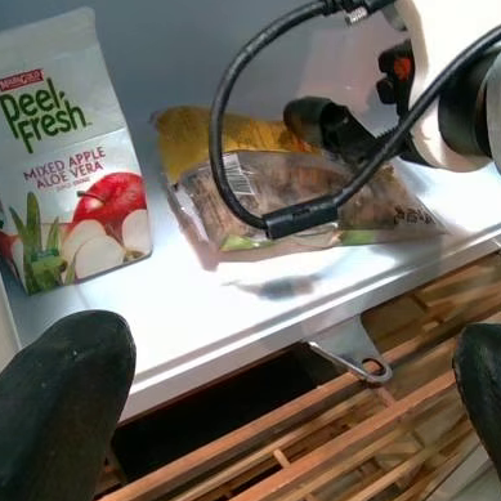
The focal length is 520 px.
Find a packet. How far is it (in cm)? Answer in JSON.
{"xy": [50, 153], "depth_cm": 22.3}
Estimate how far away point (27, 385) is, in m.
0.068
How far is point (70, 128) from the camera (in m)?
0.224
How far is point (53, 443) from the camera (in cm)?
6.7
